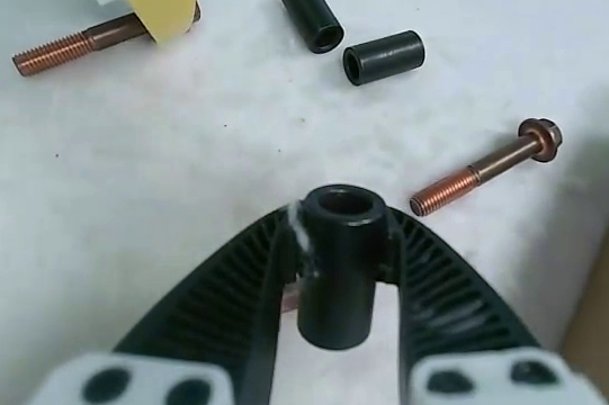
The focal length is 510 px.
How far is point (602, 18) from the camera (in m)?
0.299
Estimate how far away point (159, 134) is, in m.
0.197
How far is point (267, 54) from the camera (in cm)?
22.8
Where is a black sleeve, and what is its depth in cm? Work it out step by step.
Position in the image: (340, 271)
Edge pixels: (337, 185), (352, 346)
Size in the image = sqrt((352 - 337)**2 + (346 - 185)**2) = 162 px
Actual size ~ 4.1 cm
Depth = focal length * actual size / size in the image = 510 * 4.1 / 162 = 12.9 cm
